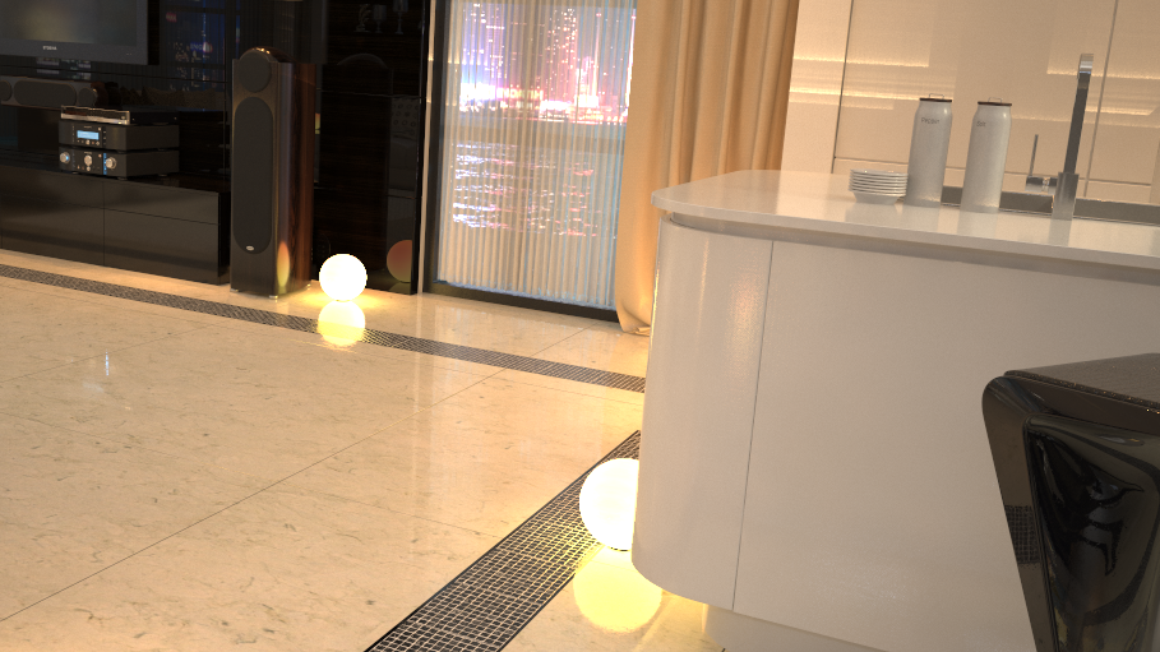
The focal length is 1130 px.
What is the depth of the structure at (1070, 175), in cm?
219.9
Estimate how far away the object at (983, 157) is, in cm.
218.9
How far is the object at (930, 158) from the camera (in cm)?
223.2
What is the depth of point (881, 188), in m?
2.224
